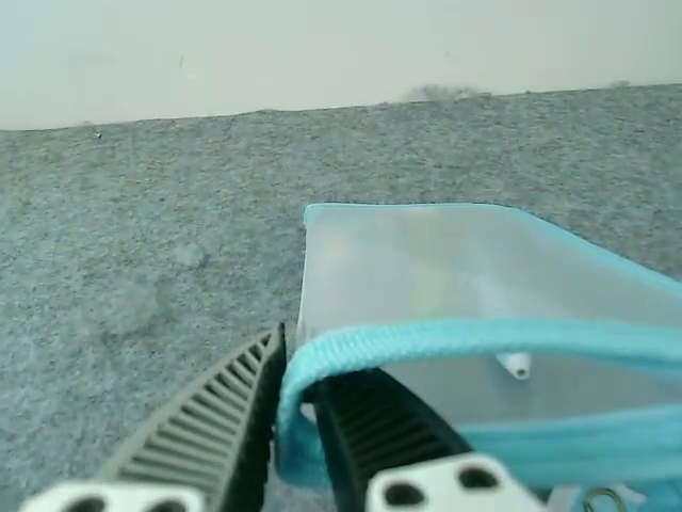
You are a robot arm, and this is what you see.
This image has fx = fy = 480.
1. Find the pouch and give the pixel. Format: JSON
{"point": [447, 272]}
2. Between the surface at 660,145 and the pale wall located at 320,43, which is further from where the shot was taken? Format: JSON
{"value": "pale wall located at 320,43"}
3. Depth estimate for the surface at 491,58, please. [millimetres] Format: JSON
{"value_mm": 401}
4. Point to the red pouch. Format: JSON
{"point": null}
